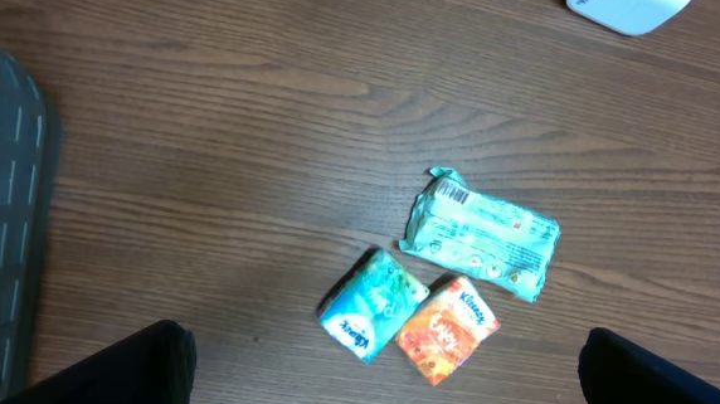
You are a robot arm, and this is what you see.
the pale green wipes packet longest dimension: 4.6 inches
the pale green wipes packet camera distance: 13.0 inches
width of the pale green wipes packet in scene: 2.6 inches
